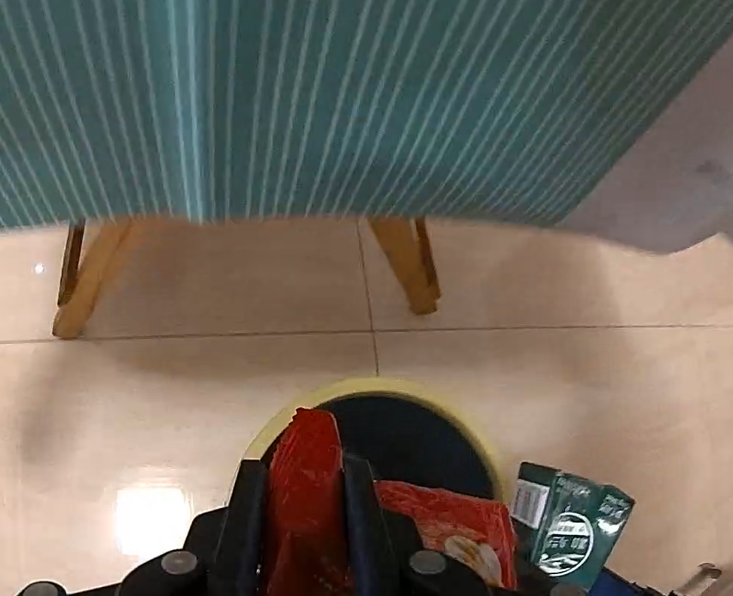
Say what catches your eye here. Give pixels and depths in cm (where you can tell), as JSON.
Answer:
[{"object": "carton", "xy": [569, 524]}, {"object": "round bin", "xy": [399, 434]}, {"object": "red snack wrapper", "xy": [309, 539], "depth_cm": 8.8}]

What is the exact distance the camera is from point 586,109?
0.311 ft

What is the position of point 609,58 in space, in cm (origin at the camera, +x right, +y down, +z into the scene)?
(5.3, -5.2, 7.9)

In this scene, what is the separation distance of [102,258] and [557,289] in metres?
0.73

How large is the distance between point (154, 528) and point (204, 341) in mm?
260

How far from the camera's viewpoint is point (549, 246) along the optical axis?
0.85 meters

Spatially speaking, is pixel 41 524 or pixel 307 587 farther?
pixel 41 524

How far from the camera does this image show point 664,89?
86 millimetres

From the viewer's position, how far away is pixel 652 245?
164 mm

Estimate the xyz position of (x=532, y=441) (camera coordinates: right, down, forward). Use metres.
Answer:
(0.267, 0.217, 0.673)

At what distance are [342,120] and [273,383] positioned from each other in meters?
0.55

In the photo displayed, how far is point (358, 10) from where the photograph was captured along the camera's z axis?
68 mm

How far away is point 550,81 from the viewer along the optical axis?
0.285ft

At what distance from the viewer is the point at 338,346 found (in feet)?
2.14

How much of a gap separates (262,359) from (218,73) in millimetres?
565

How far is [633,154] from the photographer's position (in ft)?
0.36

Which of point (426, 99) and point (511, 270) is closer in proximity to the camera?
point (426, 99)

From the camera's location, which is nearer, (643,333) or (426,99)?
(426,99)
